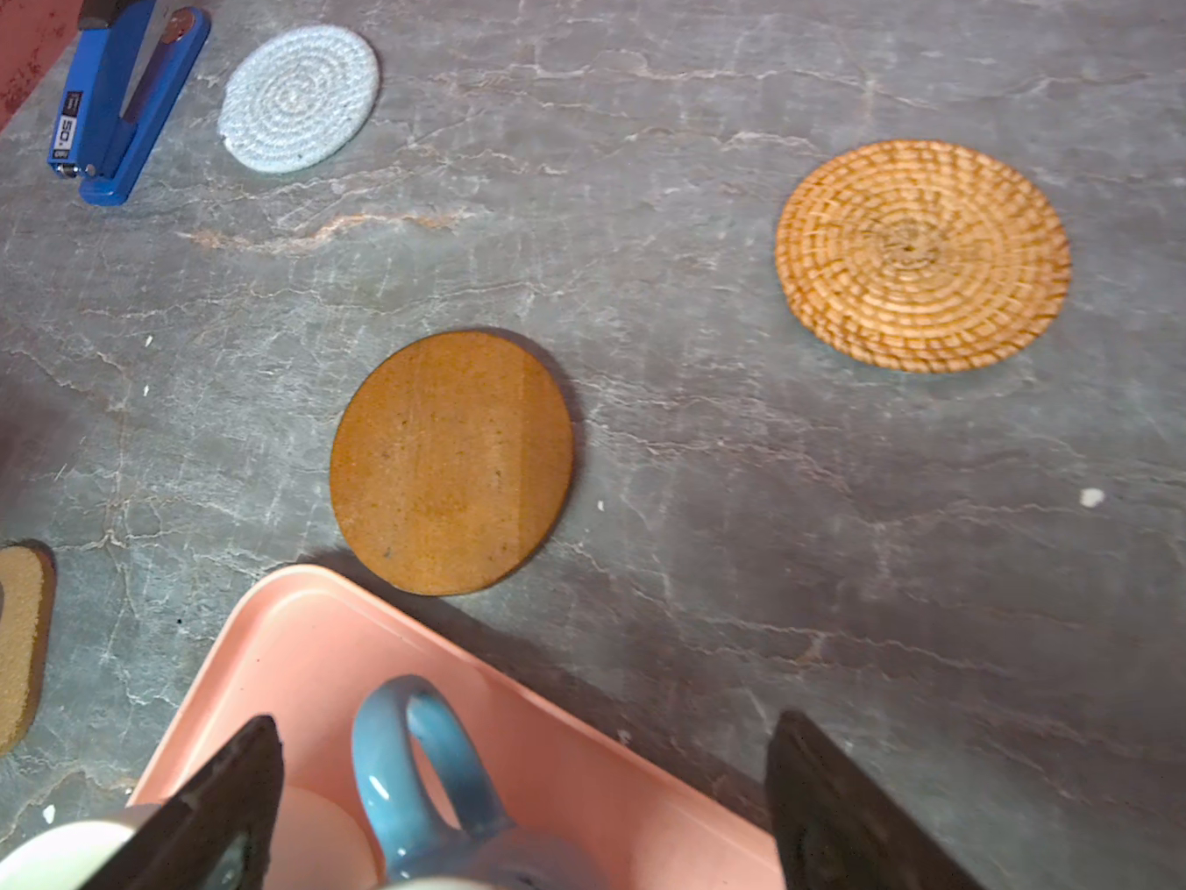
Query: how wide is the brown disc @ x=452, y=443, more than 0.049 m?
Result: yes
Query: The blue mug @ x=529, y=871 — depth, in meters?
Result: Looks like 0.131 m.
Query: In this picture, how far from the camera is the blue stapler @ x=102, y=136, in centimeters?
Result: About 35.8 cm from the camera.
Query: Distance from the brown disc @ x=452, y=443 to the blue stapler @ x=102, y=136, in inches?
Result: It comes to 11.8 in.
